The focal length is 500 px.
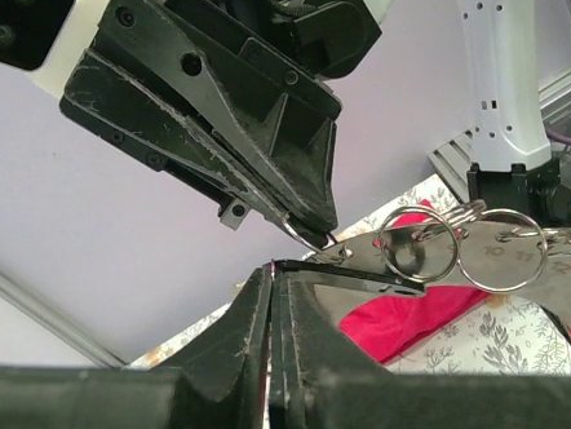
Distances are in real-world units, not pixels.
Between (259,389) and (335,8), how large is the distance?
0.28 metres

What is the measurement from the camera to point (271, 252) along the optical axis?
0.93 m

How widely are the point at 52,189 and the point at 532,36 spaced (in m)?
0.71

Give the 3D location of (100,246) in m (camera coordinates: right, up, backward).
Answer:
(-0.326, -0.056, -0.879)

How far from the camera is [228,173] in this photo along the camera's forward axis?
0.546 ft

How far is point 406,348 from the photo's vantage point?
23.76 inches

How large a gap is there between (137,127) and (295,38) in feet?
0.47

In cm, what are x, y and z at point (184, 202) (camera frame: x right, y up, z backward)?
(-17.3, 2.1, -85.5)

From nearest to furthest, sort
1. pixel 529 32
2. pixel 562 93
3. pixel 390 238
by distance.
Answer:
1. pixel 390 238
2. pixel 529 32
3. pixel 562 93

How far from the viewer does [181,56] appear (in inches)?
7.14

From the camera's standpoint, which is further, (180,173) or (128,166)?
(128,166)

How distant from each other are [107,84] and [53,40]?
4.0cm

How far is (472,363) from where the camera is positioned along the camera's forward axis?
542mm

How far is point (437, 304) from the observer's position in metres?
0.61

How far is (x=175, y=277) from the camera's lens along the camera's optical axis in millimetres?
930

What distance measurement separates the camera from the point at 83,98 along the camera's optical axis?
0.637 ft

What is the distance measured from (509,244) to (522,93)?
37.4cm

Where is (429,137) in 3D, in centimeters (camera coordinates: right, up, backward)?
(24.1, 12.9, -84.4)

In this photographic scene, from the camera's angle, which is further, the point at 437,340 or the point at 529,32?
the point at 437,340

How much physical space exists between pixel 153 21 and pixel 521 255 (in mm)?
151

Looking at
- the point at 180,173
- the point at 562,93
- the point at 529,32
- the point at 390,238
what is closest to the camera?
the point at 390,238

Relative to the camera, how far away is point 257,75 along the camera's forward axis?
0.20 m

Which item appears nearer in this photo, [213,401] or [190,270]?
[213,401]
